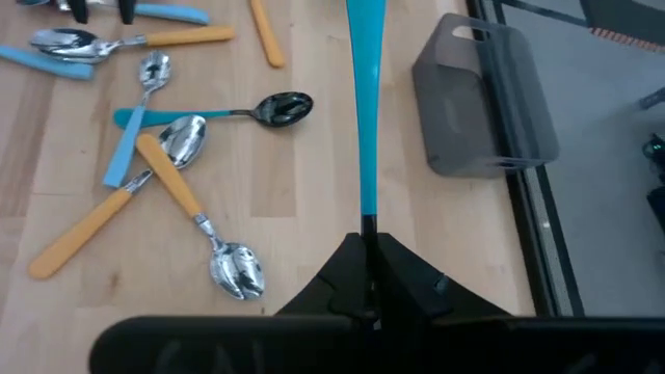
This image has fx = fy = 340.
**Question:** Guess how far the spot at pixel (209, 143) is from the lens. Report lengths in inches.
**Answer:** 13.8 in

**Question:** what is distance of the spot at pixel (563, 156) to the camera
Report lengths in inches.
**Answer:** 74.0 in

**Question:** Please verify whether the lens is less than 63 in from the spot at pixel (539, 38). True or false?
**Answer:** false

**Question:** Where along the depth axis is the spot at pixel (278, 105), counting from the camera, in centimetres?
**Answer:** 36.8 cm

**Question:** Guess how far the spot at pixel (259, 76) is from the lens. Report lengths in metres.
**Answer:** 0.395 m

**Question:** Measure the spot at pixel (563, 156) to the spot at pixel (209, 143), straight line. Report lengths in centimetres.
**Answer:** 209.0 cm

